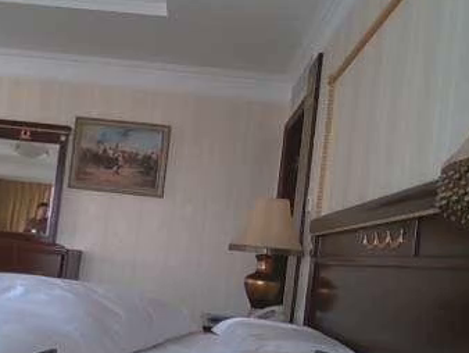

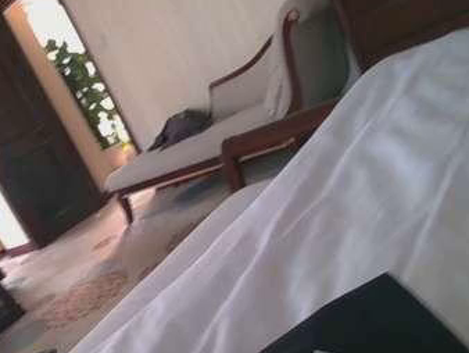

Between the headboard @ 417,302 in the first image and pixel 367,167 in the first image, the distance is 0.82 m.
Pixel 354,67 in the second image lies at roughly 3.25 m from the camera.
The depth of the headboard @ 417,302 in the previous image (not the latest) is 1.51 m.
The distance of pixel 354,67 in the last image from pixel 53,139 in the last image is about 2.91 m.
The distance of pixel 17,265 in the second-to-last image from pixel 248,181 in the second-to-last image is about 1.96 m.
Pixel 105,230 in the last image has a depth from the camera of 4.20 m.
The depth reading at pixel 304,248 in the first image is 3.19 m.
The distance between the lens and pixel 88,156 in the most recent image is 5.18 m.
